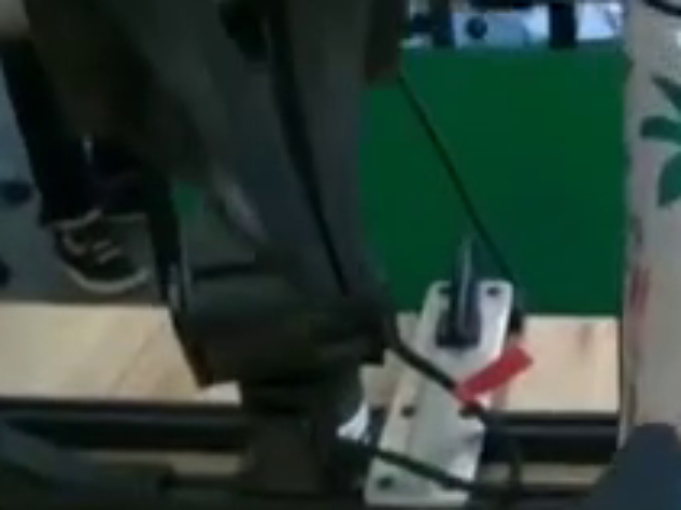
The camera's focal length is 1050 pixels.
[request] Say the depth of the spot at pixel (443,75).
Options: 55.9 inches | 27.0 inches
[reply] 55.9 inches
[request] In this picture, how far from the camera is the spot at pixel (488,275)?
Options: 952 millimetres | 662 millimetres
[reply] 662 millimetres
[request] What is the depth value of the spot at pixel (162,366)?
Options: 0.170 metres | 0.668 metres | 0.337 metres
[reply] 0.668 metres
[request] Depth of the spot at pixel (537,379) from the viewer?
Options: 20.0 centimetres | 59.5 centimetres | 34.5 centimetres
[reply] 59.5 centimetres
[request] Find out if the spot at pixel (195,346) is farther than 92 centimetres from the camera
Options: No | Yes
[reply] No
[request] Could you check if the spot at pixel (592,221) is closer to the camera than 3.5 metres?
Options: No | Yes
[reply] Yes
